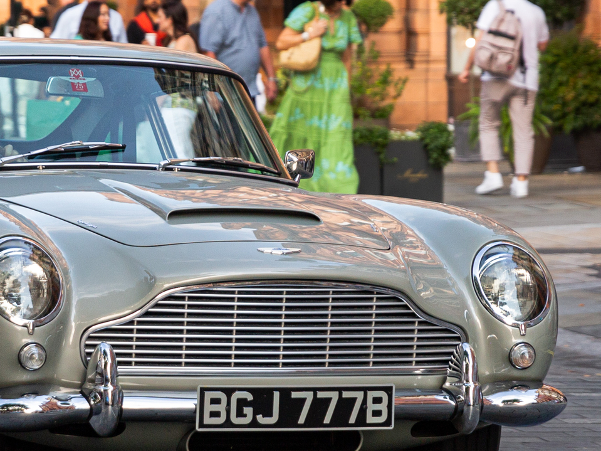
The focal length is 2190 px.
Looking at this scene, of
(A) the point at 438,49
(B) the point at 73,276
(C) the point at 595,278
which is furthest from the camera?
(A) the point at 438,49

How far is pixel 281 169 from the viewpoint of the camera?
7.75m

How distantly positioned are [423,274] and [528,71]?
14.0m

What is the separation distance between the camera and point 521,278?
6.69 metres

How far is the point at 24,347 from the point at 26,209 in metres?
0.62

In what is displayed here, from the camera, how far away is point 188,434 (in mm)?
6109

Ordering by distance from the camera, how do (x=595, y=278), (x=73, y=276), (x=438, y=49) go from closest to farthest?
(x=73, y=276), (x=595, y=278), (x=438, y=49)

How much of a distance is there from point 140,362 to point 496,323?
1.11 m

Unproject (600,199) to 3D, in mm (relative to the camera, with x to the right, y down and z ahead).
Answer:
(2615, -226, 19392)

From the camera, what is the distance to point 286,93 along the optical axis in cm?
1503

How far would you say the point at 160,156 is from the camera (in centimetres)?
745

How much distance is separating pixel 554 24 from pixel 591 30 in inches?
19.9

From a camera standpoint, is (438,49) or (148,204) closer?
(148,204)

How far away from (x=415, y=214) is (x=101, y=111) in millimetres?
1220

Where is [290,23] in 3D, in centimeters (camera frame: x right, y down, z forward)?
(-7, -135, 1465)

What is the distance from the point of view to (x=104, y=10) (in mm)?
18868

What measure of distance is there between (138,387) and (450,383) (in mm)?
955

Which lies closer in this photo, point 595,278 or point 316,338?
point 316,338

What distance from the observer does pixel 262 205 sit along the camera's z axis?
6.71 metres

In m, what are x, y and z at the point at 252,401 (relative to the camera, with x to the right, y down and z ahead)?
(-0.13, 0.49, 6.12)

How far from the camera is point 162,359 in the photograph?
611cm

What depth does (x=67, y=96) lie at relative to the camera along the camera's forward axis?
7.48 m
